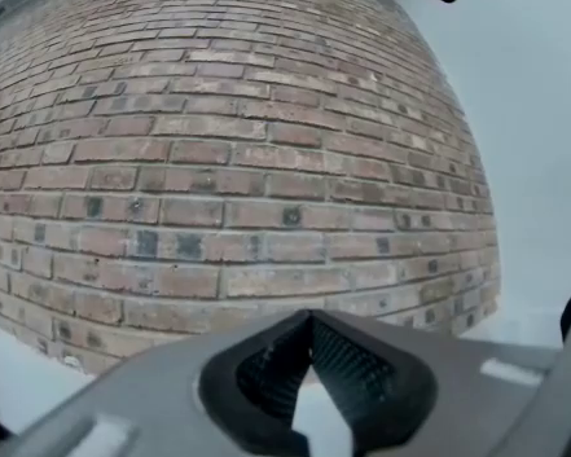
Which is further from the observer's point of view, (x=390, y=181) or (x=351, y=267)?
(x=390, y=181)

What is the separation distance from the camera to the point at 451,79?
0.573 meters

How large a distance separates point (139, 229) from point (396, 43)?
108.2 cm

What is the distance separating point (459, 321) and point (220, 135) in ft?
2.401

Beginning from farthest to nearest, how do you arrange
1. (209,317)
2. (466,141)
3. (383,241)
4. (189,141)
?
(466,141), (383,241), (189,141), (209,317)

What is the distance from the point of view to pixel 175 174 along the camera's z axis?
1.025 ft

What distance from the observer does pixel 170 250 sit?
0.295m

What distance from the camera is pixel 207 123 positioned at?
0.336 m

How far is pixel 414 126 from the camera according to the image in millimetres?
454

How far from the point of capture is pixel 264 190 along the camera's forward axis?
13.39 inches

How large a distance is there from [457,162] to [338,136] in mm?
449

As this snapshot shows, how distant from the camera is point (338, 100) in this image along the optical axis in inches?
16.06

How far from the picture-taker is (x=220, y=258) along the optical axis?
31.0 centimetres

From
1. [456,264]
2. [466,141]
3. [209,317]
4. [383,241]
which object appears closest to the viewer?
[209,317]

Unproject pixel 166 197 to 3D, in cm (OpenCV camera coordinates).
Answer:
(-20.4, -5.1, 30.5)

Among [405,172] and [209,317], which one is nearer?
[209,317]

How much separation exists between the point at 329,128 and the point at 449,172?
406 millimetres

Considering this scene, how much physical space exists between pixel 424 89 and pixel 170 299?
945mm

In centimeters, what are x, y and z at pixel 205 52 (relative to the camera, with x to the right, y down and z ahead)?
(-20.7, -42.8, 35.8)

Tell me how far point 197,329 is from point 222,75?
508 millimetres

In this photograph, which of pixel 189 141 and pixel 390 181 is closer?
pixel 189 141

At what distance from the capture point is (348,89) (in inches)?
16.58

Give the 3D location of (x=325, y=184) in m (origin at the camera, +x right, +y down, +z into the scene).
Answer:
(0.078, -0.085, 0.366)
